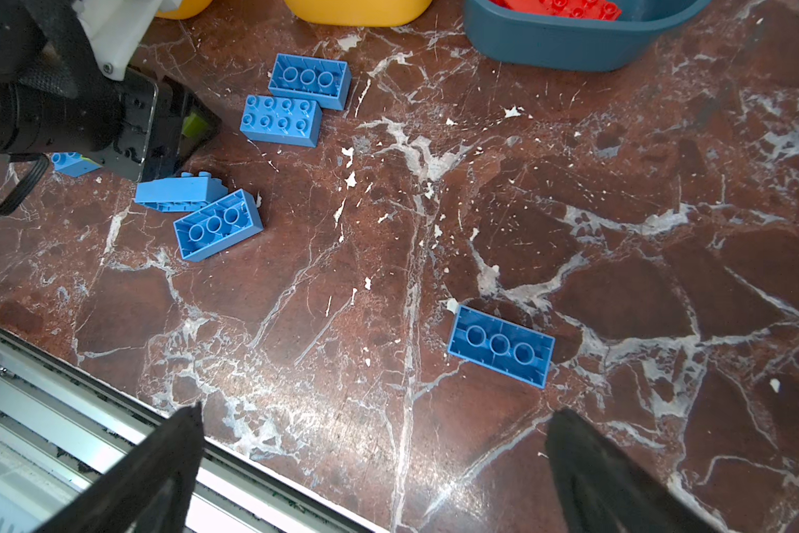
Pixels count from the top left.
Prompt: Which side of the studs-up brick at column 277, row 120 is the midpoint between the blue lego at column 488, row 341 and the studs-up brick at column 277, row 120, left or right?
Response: right

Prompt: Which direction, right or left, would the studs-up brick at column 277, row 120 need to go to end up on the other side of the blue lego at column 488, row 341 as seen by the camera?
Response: right

